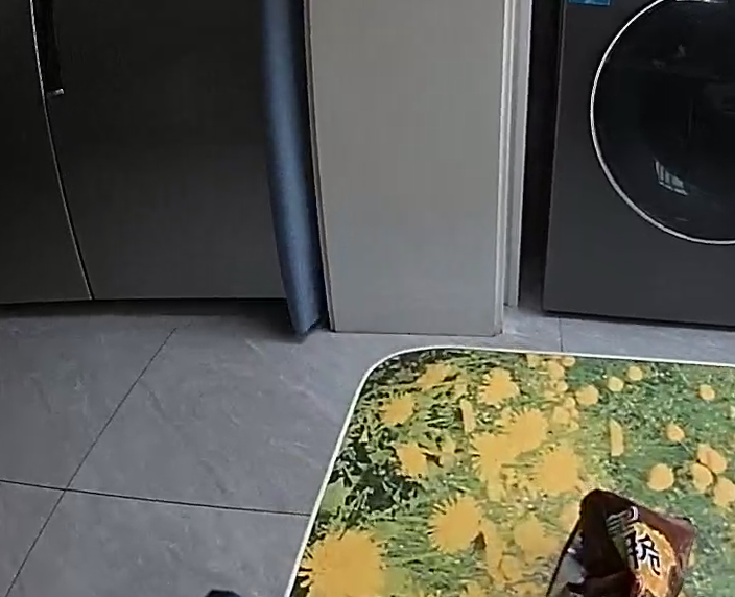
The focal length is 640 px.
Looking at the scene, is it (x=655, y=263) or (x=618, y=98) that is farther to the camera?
(x=655, y=263)

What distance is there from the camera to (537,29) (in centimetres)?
99.5

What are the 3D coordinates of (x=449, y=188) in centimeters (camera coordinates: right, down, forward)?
(13.2, -18.6, 106.2)

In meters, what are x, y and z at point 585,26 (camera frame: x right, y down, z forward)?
(0.327, -0.459, 0.945)

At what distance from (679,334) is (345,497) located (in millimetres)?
1067

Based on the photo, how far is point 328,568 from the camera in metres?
0.226

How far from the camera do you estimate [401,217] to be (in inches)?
43.59

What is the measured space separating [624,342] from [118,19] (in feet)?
3.720

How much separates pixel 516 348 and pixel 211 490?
0.589 meters

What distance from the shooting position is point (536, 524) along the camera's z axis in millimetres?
232

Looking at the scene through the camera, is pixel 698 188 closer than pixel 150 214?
Yes

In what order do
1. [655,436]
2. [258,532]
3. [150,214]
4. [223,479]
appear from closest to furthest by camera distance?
[655,436]
[258,532]
[223,479]
[150,214]

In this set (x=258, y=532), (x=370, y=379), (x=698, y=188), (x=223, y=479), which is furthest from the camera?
(x=698, y=188)

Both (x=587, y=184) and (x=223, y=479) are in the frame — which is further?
(x=587, y=184)

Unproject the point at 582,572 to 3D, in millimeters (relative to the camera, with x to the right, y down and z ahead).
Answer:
(70, 91, 191)

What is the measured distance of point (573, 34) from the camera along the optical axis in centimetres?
95.7

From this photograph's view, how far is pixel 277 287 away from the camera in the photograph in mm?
1237

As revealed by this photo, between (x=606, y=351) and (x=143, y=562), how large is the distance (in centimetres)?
85.6

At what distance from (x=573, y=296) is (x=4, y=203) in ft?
4.208

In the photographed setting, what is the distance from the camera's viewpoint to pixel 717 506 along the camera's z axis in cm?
22.3

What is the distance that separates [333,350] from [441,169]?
0.383m

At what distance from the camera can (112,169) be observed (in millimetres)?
1211

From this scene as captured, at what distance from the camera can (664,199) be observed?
40.82 inches
